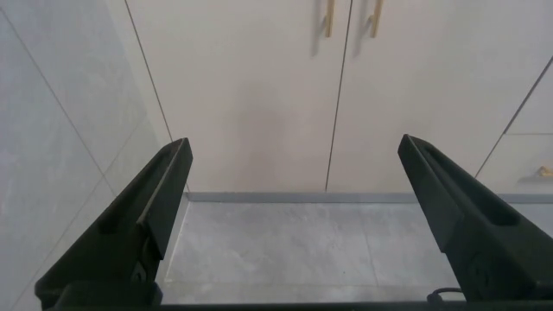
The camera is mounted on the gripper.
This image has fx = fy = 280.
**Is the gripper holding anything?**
No, the gripper is open and isn't holding or touching anything.

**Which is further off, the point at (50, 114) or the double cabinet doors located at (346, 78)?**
the double cabinet doors located at (346, 78)

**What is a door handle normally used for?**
It is used to pull a door open or push it shut.

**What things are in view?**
Pale cabinet doors, gold-coloured handles, grey tiles, black gripper jaws

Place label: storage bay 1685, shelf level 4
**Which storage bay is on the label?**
The label says storage bay 1685.

